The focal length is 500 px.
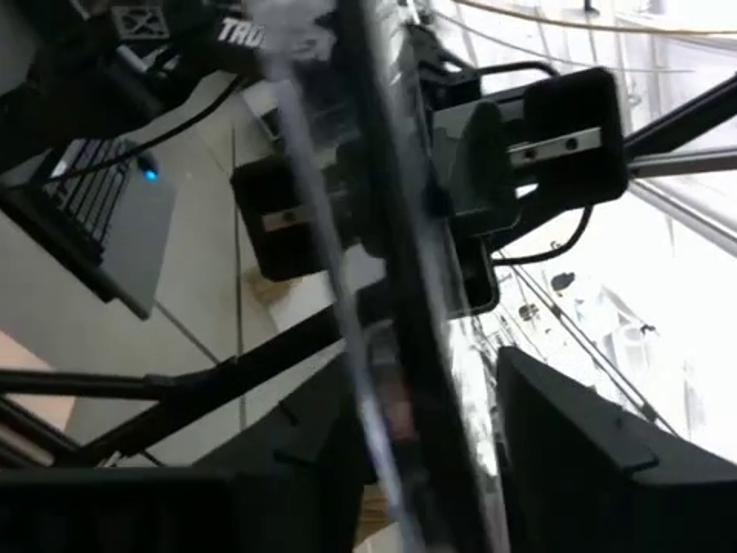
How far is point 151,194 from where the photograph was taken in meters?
1.219

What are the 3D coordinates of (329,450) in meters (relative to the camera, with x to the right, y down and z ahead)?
(-0.005, 0.023, 0.065)

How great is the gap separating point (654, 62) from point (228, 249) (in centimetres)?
361.6

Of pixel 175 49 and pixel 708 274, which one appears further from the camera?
pixel 708 274

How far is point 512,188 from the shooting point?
0.747 feet

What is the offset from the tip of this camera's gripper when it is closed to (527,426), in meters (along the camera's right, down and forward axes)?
(0.013, 0.006, -0.022)

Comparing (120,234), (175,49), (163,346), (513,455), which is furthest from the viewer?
(163,346)

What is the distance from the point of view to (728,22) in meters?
2.032

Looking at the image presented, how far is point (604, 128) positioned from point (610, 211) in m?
4.145

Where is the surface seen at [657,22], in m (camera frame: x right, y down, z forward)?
(1.483, -1.303, 2.462)

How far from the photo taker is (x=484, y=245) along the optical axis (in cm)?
26.4

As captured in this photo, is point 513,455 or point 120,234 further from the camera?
point 120,234

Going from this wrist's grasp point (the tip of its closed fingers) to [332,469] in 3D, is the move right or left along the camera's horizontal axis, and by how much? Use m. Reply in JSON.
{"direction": "left", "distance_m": 0.020}

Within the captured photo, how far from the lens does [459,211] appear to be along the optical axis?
0.594ft

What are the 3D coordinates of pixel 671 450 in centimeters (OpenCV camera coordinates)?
(3.8, 2.2, 6.0)

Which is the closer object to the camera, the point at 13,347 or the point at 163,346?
the point at 13,347

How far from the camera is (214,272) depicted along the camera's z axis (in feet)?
13.320

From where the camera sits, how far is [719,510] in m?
0.043

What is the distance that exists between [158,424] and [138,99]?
39.5 cm

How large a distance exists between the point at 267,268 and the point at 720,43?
267.9 cm

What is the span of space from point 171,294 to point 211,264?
2.998 feet

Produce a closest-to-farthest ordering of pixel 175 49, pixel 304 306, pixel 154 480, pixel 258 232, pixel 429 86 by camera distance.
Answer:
pixel 154 480
pixel 258 232
pixel 429 86
pixel 175 49
pixel 304 306

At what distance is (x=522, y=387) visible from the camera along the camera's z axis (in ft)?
0.290

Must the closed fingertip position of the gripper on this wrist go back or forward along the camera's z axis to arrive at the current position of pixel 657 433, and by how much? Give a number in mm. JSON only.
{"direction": "back", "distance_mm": 44}

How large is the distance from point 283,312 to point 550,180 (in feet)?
14.962

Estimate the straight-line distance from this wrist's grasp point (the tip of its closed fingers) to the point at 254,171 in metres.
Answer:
0.180

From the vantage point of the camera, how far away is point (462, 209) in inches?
7.36
